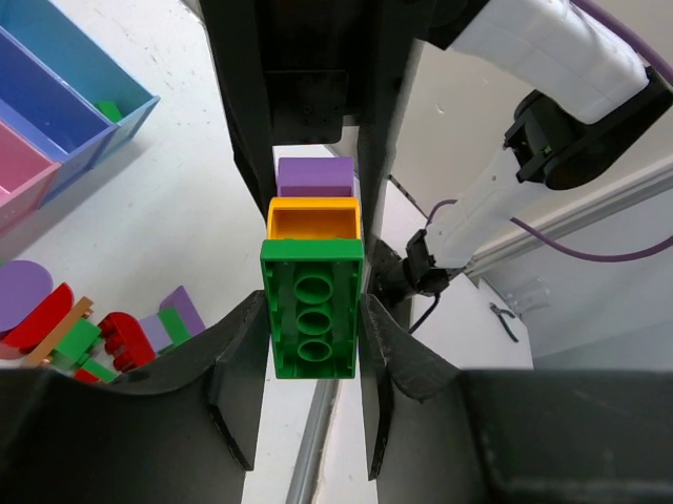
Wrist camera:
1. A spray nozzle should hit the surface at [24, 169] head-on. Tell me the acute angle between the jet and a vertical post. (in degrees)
88
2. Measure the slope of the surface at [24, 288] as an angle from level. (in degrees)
1
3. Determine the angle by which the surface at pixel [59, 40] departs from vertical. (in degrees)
0
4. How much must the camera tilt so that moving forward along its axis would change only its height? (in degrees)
55
